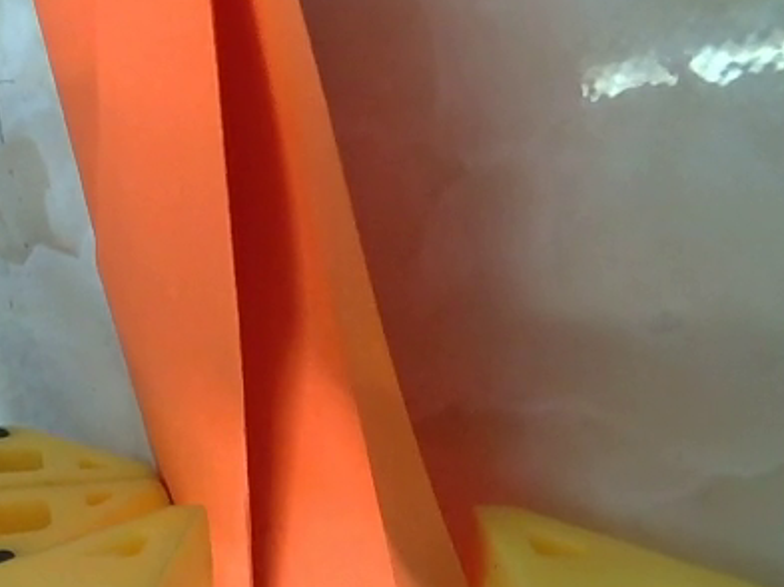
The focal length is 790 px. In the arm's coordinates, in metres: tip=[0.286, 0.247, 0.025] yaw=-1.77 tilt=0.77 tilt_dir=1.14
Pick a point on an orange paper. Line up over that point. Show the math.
Orange paper: pixel (284, 352)
Where the gripper would land: (428, 481)
Gap right in the image ~ -0.022 m
Gap up in the image ~ 0.014 m
Image right, in the arm's axes = (cos(yaw), sin(yaw)) = (cos(-1.77), sin(-1.77)) = (-0.198, -0.980)
Image up, in the arm's axes = (-sin(yaw), cos(yaw)) = (0.980, -0.198)
Move = gap right * image right + gap up * image up = -0.022 * (-0.198, -0.980) + 0.014 * (0.980, -0.198) = (0.018, 0.019) m
Target = tip + move = (0.286, 0.247) + (0.018, 0.019) = (0.304, 0.266) m
Distance to move = sqrt(0.018**2 + 0.019**2) = 0.026 m
Lined up already (within 0.02 m)? 0.026 >= 0.02, so no
